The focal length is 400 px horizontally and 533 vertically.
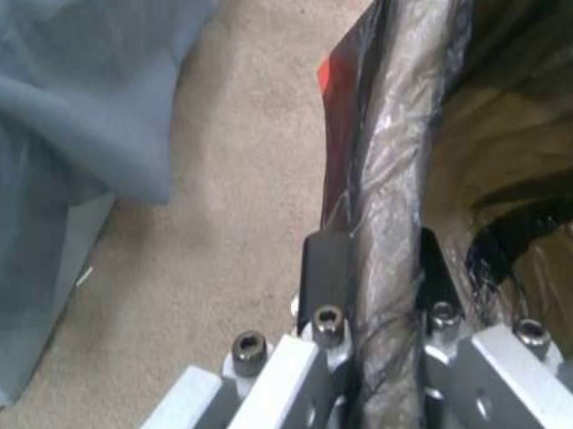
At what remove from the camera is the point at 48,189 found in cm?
30.6

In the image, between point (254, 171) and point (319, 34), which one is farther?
point (319, 34)

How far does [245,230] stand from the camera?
0.499 m

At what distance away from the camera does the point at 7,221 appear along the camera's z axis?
0.278 meters

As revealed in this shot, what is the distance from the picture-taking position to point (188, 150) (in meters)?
0.557

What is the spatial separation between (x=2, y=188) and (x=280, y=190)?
0.316 metres

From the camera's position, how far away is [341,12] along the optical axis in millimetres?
763

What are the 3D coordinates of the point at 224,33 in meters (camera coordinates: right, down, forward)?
(-0.104, -0.230, 0.695)

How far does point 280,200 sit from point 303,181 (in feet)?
0.134

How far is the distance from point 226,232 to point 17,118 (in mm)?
264

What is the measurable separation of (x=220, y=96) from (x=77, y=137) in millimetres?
340

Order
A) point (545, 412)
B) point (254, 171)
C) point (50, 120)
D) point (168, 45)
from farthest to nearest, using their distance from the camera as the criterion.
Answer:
point (254, 171) → point (168, 45) → point (50, 120) → point (545, 412)

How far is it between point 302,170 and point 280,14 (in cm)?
29.5

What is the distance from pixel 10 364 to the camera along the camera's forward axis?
375mm

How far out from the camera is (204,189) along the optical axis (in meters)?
0.525

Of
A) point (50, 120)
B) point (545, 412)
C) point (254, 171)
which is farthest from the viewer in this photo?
point (254, 171)

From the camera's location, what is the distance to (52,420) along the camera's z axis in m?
0.384

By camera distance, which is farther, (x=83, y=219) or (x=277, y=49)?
(x=277, y=49)

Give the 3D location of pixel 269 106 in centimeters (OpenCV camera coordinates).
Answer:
(-2.4, -12.2, 61.3)

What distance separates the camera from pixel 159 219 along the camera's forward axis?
0.499m

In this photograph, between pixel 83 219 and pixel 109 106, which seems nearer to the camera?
pixel 109 106

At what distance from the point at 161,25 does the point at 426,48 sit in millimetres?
339

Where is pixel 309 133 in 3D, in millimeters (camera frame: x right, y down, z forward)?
(35, -89, 591)
